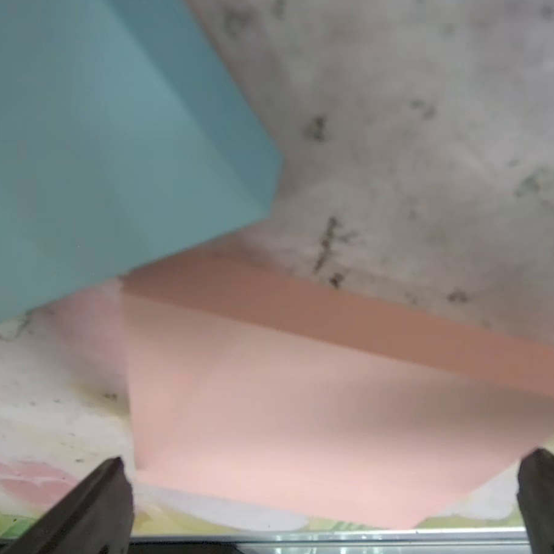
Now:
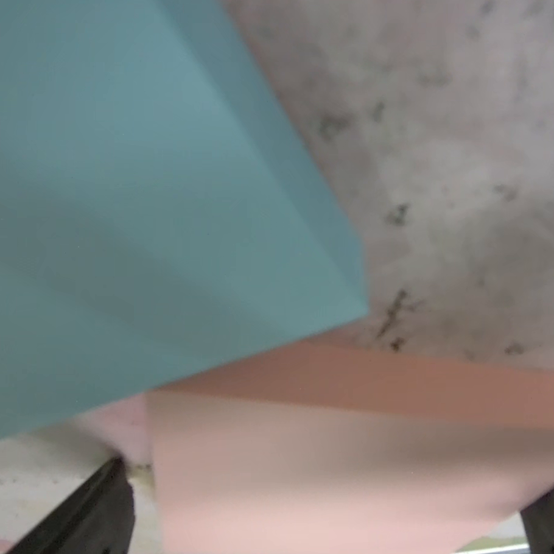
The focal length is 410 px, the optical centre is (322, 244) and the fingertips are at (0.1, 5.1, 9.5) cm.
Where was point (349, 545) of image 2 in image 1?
[324, 500]
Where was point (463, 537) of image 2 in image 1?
[433, 505]
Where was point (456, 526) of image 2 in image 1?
[427, 491]
